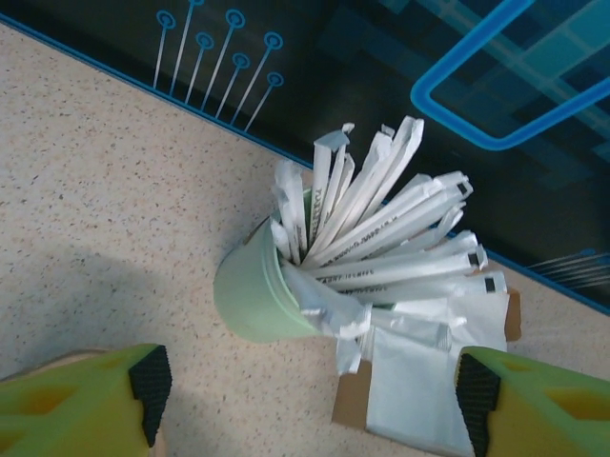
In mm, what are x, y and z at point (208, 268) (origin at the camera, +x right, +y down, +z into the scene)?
(-96, 41, 368)

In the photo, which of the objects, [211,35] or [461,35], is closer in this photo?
[461,35]

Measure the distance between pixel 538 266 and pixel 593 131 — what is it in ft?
1.017

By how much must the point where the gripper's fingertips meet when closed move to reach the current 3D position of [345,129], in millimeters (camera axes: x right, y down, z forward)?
(23, -93, 129)

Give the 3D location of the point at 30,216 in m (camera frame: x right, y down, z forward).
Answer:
(-0.235, -0.010, 0.314)

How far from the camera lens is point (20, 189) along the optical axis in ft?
1.040

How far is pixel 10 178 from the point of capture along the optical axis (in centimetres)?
31.6

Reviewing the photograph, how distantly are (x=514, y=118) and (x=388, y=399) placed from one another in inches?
11.64

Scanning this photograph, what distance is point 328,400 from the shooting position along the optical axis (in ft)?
1.250

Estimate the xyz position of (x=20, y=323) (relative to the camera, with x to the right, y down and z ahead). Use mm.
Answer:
(-224, 75, 289)

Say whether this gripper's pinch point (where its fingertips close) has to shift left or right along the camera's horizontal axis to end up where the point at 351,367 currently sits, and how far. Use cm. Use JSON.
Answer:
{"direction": "right", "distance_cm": 2.2}

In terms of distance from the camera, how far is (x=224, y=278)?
1.098 ft

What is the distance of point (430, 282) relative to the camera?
248 mm

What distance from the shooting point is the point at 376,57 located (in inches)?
12.77

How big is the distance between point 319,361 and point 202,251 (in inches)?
6.57

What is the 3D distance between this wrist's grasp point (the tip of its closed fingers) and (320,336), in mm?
317

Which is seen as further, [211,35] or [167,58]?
[167,58]

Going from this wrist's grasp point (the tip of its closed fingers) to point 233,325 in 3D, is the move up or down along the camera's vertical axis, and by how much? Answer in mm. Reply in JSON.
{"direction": "down", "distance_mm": 56}

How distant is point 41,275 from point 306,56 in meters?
0.297

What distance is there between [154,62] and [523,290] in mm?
596

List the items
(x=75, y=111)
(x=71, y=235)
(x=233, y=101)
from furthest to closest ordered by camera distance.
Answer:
(x=233, y=101) → (x=75, y=111) → (x=71, y=235)

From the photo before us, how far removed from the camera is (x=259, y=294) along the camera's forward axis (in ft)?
0.861

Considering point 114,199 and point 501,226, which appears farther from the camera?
point 501,226

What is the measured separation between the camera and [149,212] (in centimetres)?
35.9

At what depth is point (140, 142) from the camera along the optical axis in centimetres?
37.6

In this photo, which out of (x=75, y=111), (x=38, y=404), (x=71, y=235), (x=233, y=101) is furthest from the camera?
(x=233, y=101)

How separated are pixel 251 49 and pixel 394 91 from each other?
0.460ft
